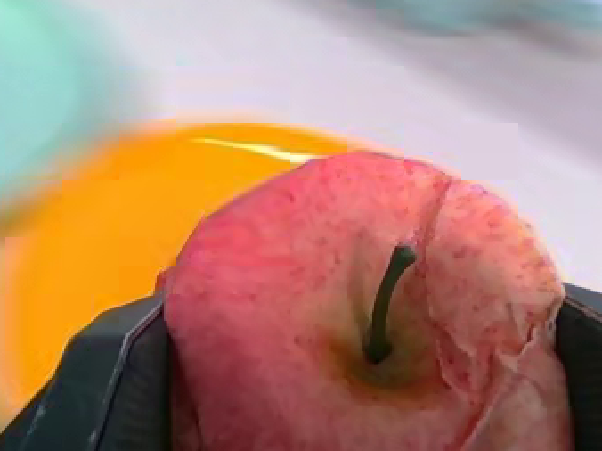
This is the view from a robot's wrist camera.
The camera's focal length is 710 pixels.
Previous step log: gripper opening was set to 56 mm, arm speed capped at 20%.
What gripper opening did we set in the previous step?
56 mm
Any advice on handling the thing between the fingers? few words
Grip gently, avoid bruising it
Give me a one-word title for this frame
Apple
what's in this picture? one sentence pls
A pink-red apple with a dark stem sits between dark gripper fingers, with a blurry round orange item and some teal shapes on a pale surface behind it.
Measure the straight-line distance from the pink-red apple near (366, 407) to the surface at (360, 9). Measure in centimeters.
42.2 cm
